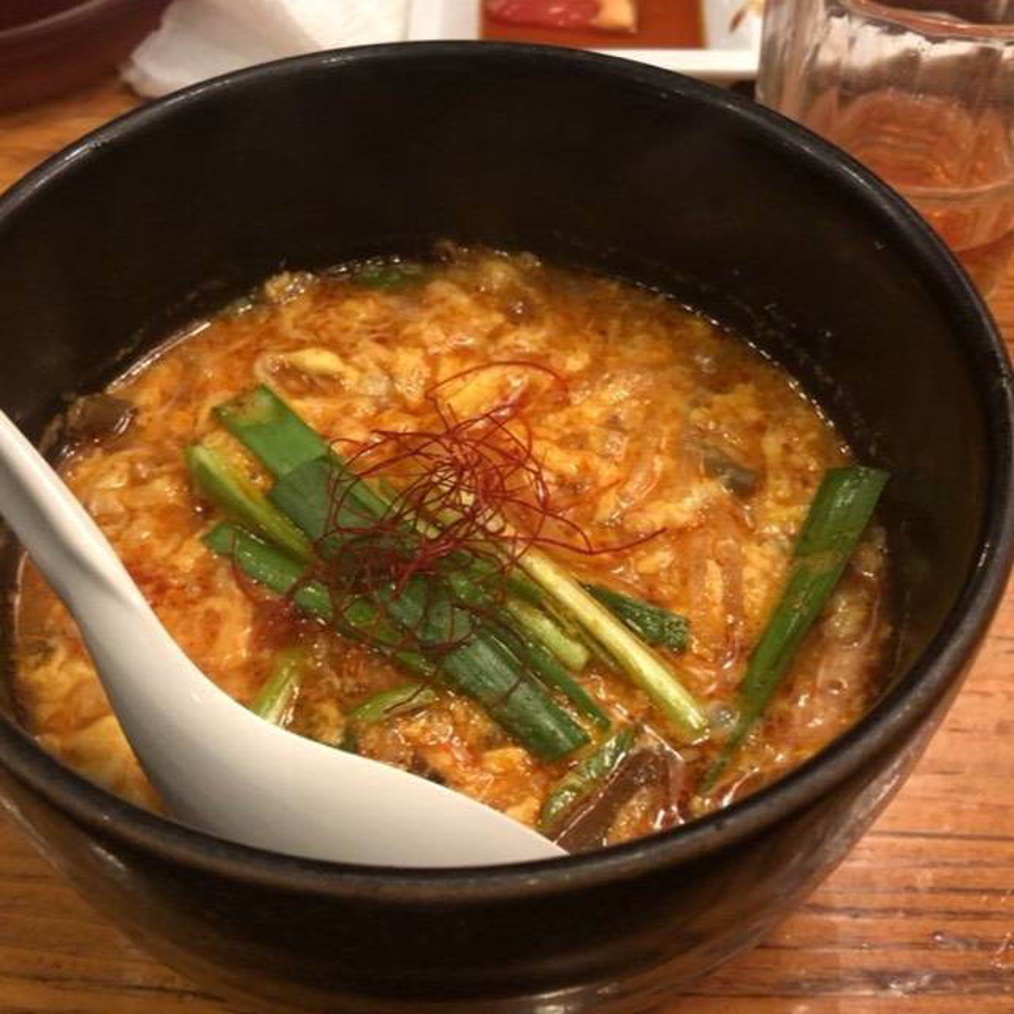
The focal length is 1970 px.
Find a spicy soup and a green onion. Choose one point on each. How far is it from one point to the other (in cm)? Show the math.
Spicy soup: at (472, 539), depth ≈ 30.7 cm
Green onion: at (802, 593), depth ≈ 30.2 cm
Offset across the image ≈ 5.1 cm
Depth offset = 30.7 - 30.2 = 0.5 cm
Straight-line distance = √(offset across the image² + depth offset²) = √(5.1² + 0.5²) = 5.1 cm
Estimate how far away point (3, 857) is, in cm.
29.2
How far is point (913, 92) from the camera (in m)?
0.40
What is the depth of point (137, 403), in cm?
34.1
